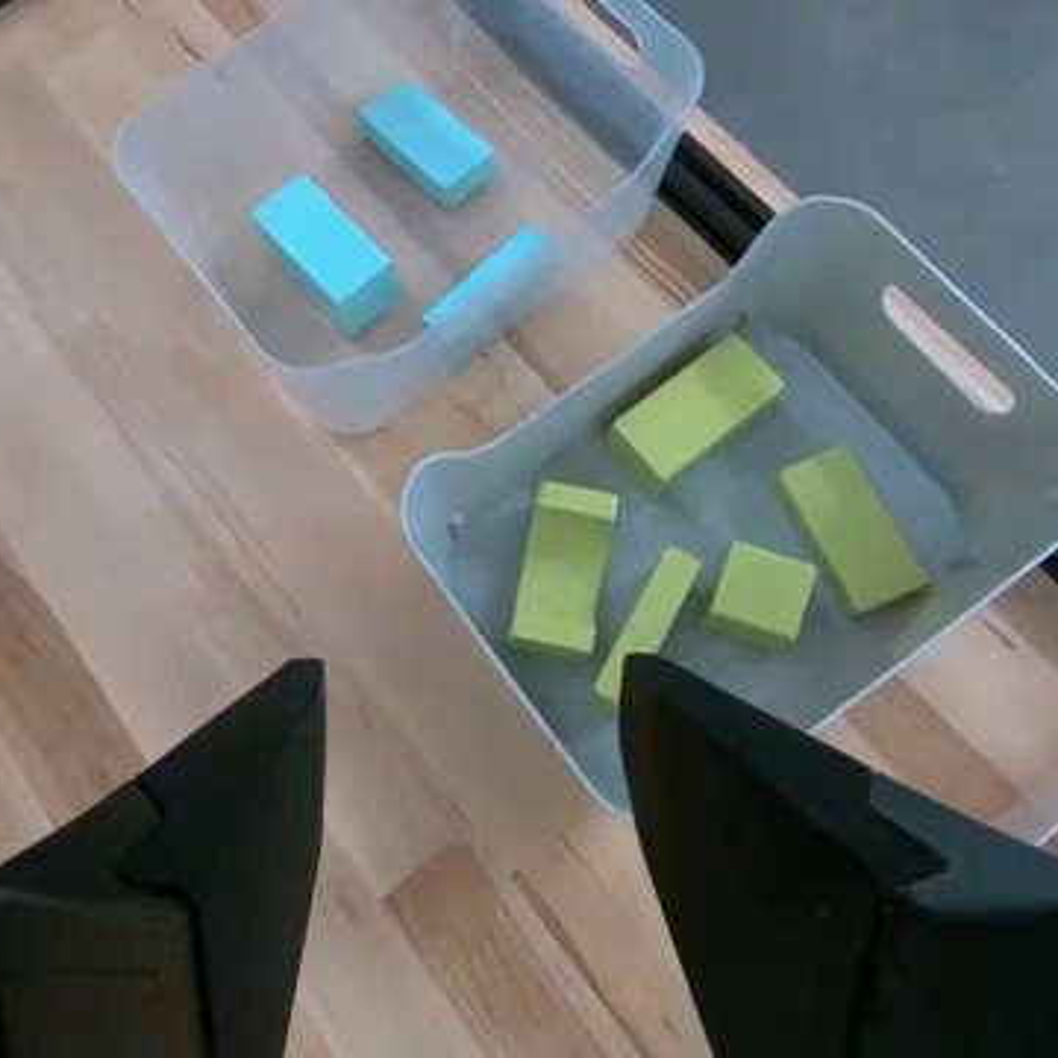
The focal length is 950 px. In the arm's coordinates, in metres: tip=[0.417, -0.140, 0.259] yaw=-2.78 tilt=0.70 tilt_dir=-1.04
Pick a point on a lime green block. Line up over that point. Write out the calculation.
Lime green block: pixel (712, 398)
Where the gripper would land: (522, 810)
Gap right in the picture ≈ 0.078 m
Gap up in the picture ≈ 0.151 m
Picture right, in the arm's axes = (cos(yaw), sin(yaw)) = (cos(-2.78), sin(-2.78)) = (-0.935, -0.354)
Picture up, in the arm's axes = (-sin(yaw), cos(yaw)) = (0.354, -0.935)
Move = gap right · picture right + gap up · picture up = 0.078 · (-0.935, -0.354) + 0.151 · (0.354, -0.935) = (-0.019, -0.169) m
Target = tip + move = (0.417, -0.140) + (-0.019, -0.169) = (0.398, -0.309) m
Distance to move = √((-0.019)² + (-0.169)²) = 0.170 m
Already lined up (within 0.02 m)? 0.170 ≥ 0.02, so no
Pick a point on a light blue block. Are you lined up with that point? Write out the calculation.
Light blue block: pixel (418, 133)
Where the gripper would land: (522, 810)
Gap right in the picture ≈ -0.034 m
Gap up in the picture ≈ 0.288 m
Picture right, in the arm's axes = (cos(yaw), sin(yaw)) = (cos(-2.78), sin(-2.78)) = (-0.935, -0.354)
Picture up, in the arm's axes = (-sin(yaw), cos(yaw)) = (0.354, -0.935)
Move = gap right · picture right + gap up · picture up = -0.034 · (-0.935, -0.354) + 0.288 · (0.354, -0.935) = (0.134, -0.257) m
Target = tip + move = (0.417, -0.140) + (0.134, -0.257) = (0.551, -0.397) m
Distance to move = √(0.134² + (-0.257)²) = 0.290 m
Lined up (within 0.02 m)? 0.290 ≥ 0.02, so no
